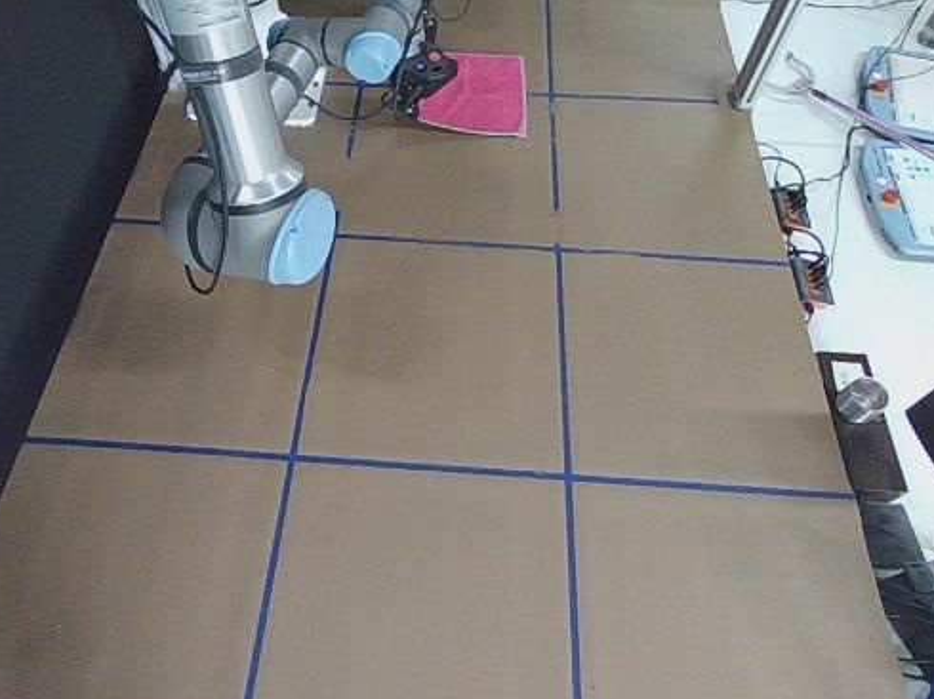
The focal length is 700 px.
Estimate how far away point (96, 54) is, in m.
1.332
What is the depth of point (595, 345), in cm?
112.5
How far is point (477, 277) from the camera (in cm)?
120.0
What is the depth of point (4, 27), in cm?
102.9
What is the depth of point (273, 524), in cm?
96.7
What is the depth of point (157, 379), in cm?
109.2
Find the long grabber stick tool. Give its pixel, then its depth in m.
(809, 82), 1.618 m
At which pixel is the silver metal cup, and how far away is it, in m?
(864, 399), 1.087 m
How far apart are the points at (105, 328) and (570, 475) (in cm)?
76.2
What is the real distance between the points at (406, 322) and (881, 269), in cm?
92.2
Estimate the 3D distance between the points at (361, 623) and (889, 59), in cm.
166.6
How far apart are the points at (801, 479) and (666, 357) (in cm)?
24.8
